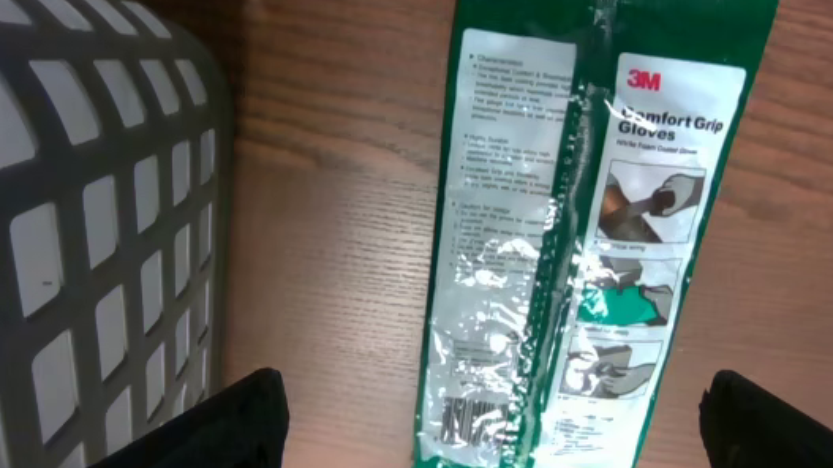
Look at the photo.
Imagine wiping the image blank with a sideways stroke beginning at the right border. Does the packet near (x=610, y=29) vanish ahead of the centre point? Yes
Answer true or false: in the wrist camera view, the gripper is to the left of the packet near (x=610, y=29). True
